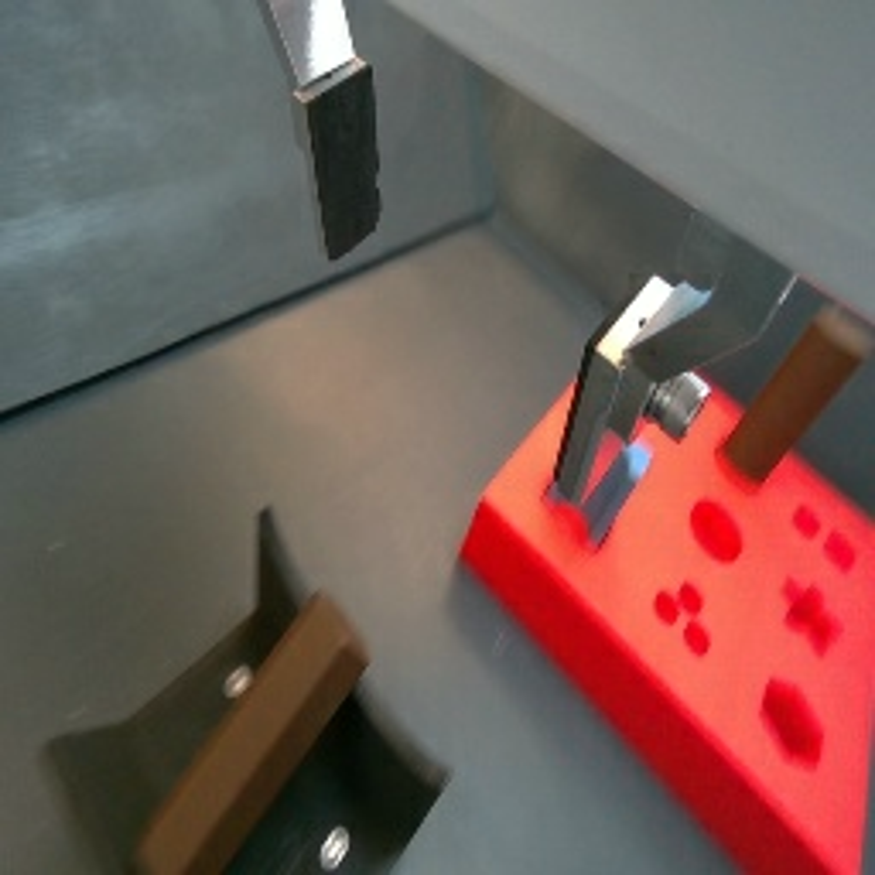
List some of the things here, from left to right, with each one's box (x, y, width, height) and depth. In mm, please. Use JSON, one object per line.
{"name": "black curved holder", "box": [48, 509, 400, 366], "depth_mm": 252}
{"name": "red shape sorter block", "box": [461, 393, 414, 482], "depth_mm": 313}
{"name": "brown cylindrical peg", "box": [721, 308, 151, 174], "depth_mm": 322}

